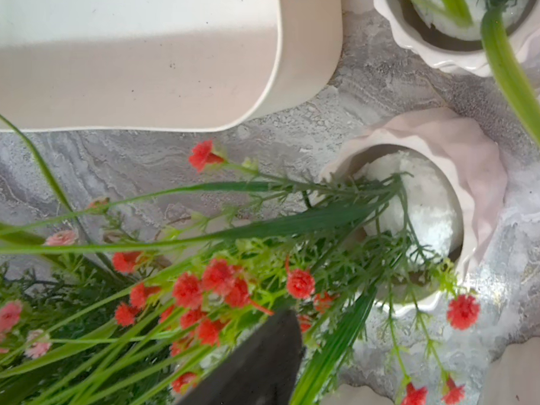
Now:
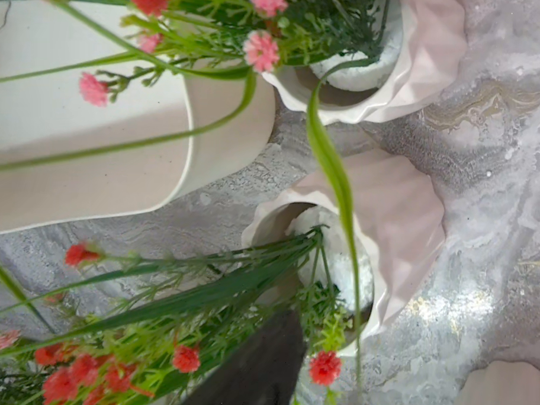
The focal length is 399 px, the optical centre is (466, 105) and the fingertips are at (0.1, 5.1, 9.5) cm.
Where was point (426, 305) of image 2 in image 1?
[470, 272]
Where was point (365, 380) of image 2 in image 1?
[391, 340]
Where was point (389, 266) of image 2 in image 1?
[476, 224]
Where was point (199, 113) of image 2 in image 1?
[288, 35]
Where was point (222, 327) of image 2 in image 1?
[322, 259]
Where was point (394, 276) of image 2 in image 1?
[479, 235]
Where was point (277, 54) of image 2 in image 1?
out of view
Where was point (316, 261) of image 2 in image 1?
[390, 210]
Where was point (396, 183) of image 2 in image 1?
[474, 143]
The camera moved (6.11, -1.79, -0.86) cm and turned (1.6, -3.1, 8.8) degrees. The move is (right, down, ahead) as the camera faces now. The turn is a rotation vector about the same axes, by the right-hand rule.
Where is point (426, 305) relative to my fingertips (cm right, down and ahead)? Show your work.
Match in image 1: (470, 272)
Lens distortion: small
With the camera's turn undone = (470, 272) rotated by (-1.6, 3.1, -8.8) degrees = (519, 282)
Parallax in x = 519 − 426 = 93 px
Pixels from centre = 519 − 466 = 53 px
Depth = (focal length × move right − pixels from centre × move ahead) / parallax = (399 × 6.11 − 53 × (-0.86)) / 93 = (2437.89 − (-45.58)) / 93 = 2483.47 / 93 = 26.7 cm
Right of the camera ≈ -2.8 cm
Down from the camera ≈ 12.5 cm
Offset = (right, down, depth) − fingertips = (-2.8, 12.5, 26.7) − (0.1, 5.1, 9.5) = (-2.9, 7.4, 17.2) cm
Between the fingers? no
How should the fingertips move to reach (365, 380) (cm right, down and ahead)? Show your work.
Match in image 1: (391, 340)
Lens distortion: small
With the camera's turn undone = (391, 340) rotated by (-1.6, 3.1, -8.8) degrees = (450, 361)
Parallax in x = 450 − 365 = 85 px
Pixels from centre = 450 − 466 = -16 px
Depth = (focal length × move right − pixels from centre × move ahead) / parallax = (399 × 6.11 − (-16) × (-0.86)) / 85 = (2437.89 − 13.76) / 85 = 2424.13 / 85 = 28.5 cm
Right of the camera ≈ -7.3 cm
Down from the camera ≈ 18.3 cm
Offset = (right, down, depth) − fingertips = (-7.3, 18.3, 28.5) − (0.1, 5.1, 9.5) = (-7.4, 13.2, 19.0) cm
Between the fingers? no
